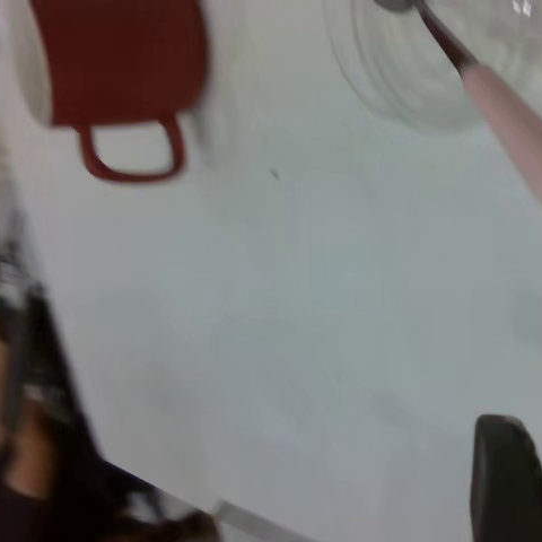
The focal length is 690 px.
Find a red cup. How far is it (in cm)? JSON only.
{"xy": [101, 62], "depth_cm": 34.2}
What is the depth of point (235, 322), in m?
0.46
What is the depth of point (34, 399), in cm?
161.7
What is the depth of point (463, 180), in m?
0.25
